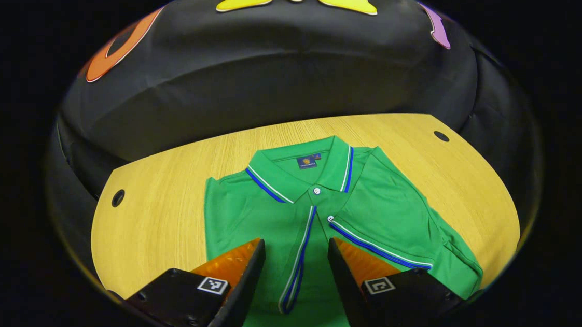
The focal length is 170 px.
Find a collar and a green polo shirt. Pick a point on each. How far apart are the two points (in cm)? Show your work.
Collar: at (282, 185), depth ≈ 22.7 cm
Green polo shirt: at (321, 189), depth ≈ 22.1 cm
Gap in the image plane ≈ 5.3 cm
Depth gap = 22.7 − 22.1 = 0.6 cm
Distance = √(gap in the image plane² + depth gap²) = √(5.3² + 0.6²) = 5.3 cm
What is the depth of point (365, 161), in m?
0.260
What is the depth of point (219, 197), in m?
0.216
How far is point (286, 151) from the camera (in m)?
0.278
